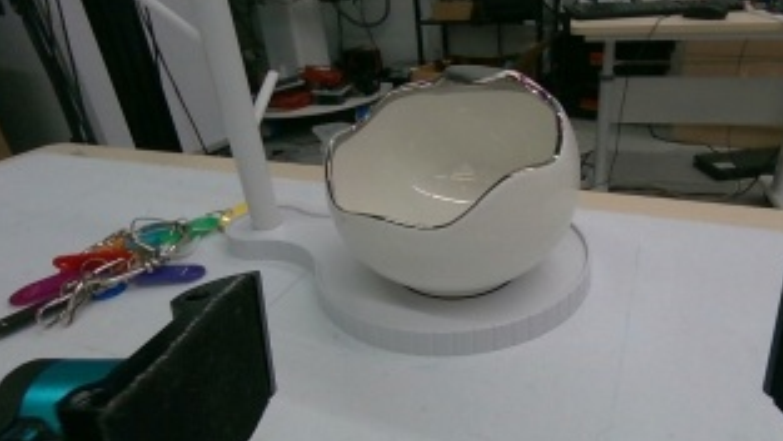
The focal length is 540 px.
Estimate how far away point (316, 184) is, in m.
0.486
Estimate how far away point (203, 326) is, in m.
0.075
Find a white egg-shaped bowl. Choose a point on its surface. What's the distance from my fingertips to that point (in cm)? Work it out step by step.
Where the fingertips would meet: at (502, 314), depth: about 11.2 cm
White egg-shaped bowl: at (456, 179), depth: about 31.9 cm
Forward = object depth - fingertip depth = 31.9 - 11.2 = 20.7 cm
Right of the fingertips: about -1.0 cm
Down from the fingertips: about -6.4 cm
Straight-line distance = sqrt(forward^2 + right^2 + down^2) = sqrt(20.7^2 + (-1.0)^2 + (-6.4)^2) = 21.7 cm
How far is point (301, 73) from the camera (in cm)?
274.5
